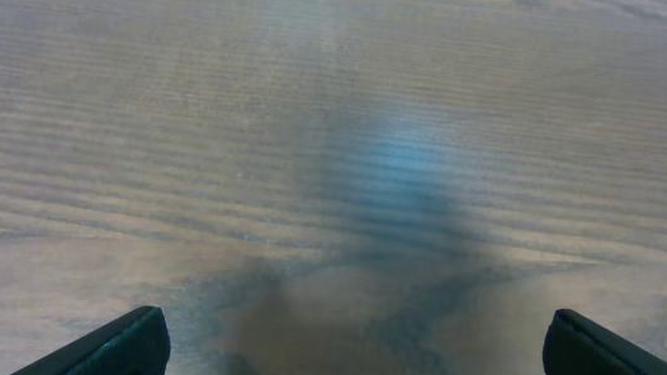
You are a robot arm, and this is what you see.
Q: So how far away from us is pixel <568, 293> in this picture? Roughly is fine.
A: About 0.18 m.
Q: What depth does the camera see pixel <364, 237> at? Roughly is fine.
A: About 0.19 m.
Q: From this vantage point, how far off is pixel <648, 305>? Roughly is fine.
A: About 0.18 m.
Q: Which one is farther, camera-wise: pixel <446, 261> or pixel <621, 361>?
A: Pixel <446, 261>.
Q: If I'm looking through this camera, how far away is pixel <377, 164>? Roughly is fine.
A: About 0.21 m.
Q: What depth does the camera see pixel <136, 99> at? Roughly is fine.
A: About 0.21 m.
Q: Distance, pixel <648, 305> to pixel <377, 164>? Roughly is fine.
A: About 0.14 m.
